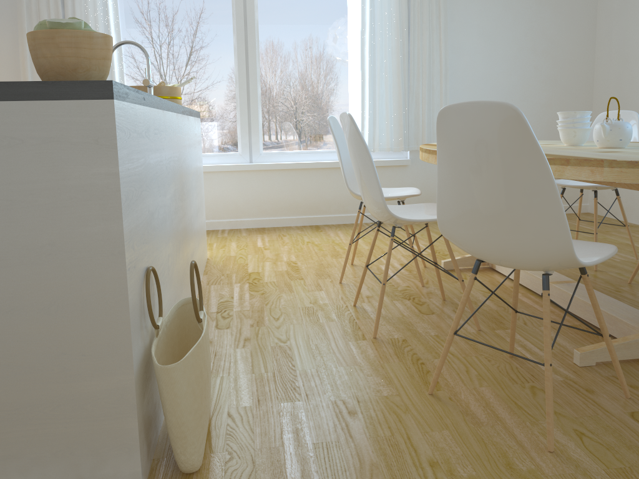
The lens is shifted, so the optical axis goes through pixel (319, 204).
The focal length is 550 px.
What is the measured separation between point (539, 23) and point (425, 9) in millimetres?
1058

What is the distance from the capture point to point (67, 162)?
117 cm

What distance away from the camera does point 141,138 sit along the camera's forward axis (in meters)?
1.46

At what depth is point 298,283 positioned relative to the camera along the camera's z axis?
9.85 ft

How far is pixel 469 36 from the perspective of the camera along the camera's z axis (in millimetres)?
4724

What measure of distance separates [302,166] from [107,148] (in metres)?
3.48

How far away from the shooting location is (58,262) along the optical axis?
119 centimetres

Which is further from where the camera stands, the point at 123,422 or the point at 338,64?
the point at 338,64

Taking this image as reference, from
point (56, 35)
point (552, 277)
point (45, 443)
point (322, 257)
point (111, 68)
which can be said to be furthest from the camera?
point (111, 68)

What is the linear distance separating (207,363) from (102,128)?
0.67 meters

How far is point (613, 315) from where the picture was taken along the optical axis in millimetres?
2133

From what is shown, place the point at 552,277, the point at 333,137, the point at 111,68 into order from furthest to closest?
1. the point at 111,68
2. the point at 333,137
3. the point at 552,277

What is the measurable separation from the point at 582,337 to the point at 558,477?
3.21 ft

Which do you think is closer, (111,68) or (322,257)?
(322,257)

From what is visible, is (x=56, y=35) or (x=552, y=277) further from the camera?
(x=552, y=277)

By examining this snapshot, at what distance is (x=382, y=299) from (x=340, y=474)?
939 mm

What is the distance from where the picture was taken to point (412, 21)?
4557 mm

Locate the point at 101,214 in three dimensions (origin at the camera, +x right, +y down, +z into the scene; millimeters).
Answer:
(-470, 21, 1191)

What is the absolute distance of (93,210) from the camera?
46.7 inches

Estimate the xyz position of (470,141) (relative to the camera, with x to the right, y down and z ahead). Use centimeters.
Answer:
(40, -16, 145)

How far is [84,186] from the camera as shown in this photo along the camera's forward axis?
3.87 feet

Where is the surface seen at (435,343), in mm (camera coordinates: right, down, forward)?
(452, 539, 2144)

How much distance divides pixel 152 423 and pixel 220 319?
1018mm
